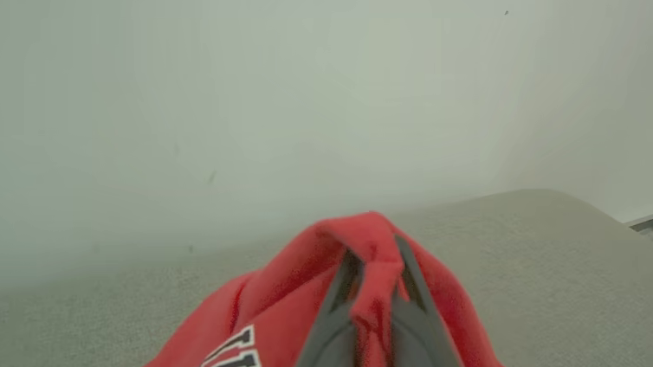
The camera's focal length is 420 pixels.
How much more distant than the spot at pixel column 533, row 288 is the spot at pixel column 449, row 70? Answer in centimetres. Looks like 21.9 centimeters.
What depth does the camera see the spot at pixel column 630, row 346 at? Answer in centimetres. Looks like 31.0 centimeters.
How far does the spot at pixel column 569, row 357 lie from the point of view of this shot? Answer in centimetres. It's roughly 28.9 centimeters from the lens.
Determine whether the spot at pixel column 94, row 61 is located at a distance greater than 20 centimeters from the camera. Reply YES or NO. YES.
